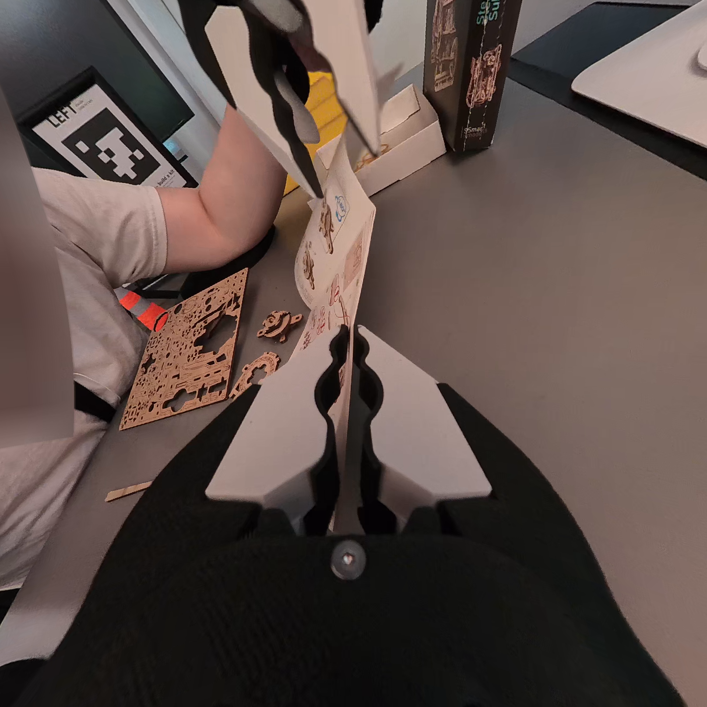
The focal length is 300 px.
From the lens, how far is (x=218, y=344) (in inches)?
13.69

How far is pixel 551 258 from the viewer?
0.18 meters

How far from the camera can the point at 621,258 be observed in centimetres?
16.3

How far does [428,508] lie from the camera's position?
6.1 centimetres

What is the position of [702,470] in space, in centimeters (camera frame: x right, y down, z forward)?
(12.4, 4.2, 10.5)

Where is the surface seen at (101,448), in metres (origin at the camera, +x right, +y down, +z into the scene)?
(-0.294, 0.111, 0.346)

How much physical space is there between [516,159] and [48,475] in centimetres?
52.7

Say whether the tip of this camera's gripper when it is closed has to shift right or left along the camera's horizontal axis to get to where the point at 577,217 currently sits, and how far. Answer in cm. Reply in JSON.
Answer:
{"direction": "right", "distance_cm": 14.7}

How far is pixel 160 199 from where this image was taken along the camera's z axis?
14.74 inches

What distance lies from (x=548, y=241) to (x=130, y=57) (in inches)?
64.26

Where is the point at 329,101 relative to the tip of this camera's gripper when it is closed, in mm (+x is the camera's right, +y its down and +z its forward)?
(-35, -362, 288)

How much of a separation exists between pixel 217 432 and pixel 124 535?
27mm

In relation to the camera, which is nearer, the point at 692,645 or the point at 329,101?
the point at 692,645

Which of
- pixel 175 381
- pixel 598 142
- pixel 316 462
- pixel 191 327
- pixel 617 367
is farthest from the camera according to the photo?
pixel 191 327

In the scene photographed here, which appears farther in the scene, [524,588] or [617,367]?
[617,367]

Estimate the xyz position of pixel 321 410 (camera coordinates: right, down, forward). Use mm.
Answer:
(-10, 18, 91)

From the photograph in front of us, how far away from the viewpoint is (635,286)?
15.1 centimetres

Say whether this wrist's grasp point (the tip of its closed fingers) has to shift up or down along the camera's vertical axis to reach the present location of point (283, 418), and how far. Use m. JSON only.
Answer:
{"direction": "down", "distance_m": 0.031}

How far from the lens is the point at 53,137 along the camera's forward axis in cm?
69.6

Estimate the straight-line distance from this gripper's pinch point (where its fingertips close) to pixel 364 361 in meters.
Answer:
0.05

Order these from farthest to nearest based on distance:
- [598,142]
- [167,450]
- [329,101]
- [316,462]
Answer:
[329,101], [167,450], [598,142], [316,462]

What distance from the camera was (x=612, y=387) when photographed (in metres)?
0.13

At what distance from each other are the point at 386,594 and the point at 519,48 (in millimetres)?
591

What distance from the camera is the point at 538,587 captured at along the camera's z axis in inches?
1.85

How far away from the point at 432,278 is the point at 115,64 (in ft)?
5.29

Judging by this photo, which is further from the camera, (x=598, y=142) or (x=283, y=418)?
(x=598, y=142)

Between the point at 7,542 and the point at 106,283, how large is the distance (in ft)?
0.94
